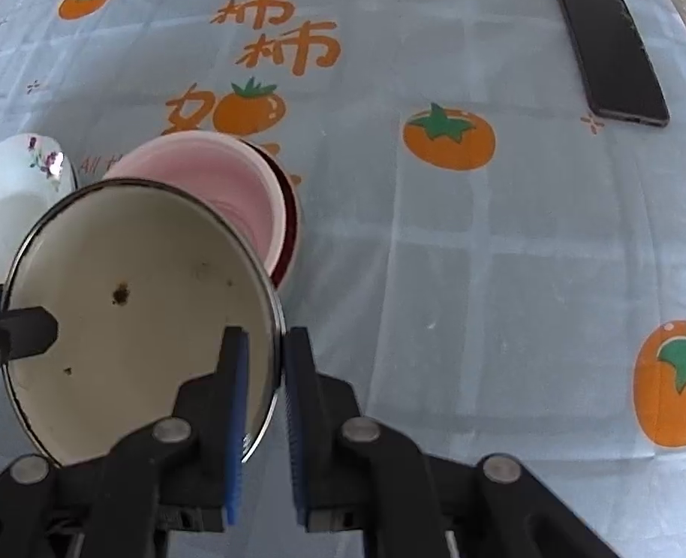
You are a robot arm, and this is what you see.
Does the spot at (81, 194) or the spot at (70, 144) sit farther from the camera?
the spot at (70, 144)
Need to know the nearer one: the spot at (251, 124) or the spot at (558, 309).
the spot at (558, 309)
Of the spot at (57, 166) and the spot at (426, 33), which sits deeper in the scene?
the spot at (426, 33)
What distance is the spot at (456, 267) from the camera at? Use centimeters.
~26.4 centimeters
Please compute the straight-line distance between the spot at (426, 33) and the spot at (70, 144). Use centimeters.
~32.0 centimeters
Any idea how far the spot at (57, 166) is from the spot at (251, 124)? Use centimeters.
~14.7 centimeters
